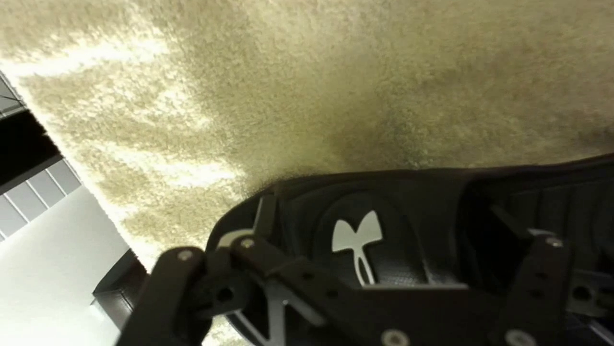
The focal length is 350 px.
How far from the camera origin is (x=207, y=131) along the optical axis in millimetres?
219

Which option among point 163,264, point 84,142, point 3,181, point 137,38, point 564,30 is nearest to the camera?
point 163,264

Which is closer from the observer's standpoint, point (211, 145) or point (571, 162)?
point (571, 162)

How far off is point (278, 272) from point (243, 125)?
0.449 ft

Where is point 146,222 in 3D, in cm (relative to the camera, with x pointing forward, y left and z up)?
(25.7, 11.9, -3.5)

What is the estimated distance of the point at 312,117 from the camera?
0.675 feet

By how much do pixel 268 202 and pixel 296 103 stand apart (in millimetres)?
77

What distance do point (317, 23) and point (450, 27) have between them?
0.066 m

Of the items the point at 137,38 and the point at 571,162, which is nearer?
the point at 571,162

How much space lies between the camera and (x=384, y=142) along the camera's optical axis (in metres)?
0.205

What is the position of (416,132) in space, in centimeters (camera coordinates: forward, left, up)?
(20.0, -6.1, 2.3)

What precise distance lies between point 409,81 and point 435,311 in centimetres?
13.0

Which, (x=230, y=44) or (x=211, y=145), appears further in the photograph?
(x=211, y=145)

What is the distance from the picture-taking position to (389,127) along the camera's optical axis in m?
0.201

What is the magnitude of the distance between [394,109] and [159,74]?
138 millimetres

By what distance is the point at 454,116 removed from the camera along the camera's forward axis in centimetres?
19.2

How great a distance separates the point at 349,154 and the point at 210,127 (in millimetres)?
87

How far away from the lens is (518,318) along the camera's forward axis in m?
0.075

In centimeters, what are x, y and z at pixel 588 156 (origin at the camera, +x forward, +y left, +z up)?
(19.1, -15.2, 0.9)

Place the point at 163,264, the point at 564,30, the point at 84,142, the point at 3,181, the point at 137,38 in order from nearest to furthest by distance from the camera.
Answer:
the point at 163,264, the point at 564,30, the point at 137,38, the point at 84,142, the point at 3,181

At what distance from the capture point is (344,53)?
18.6cm

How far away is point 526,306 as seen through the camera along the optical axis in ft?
0.262

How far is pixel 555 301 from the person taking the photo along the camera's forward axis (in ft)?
0.274
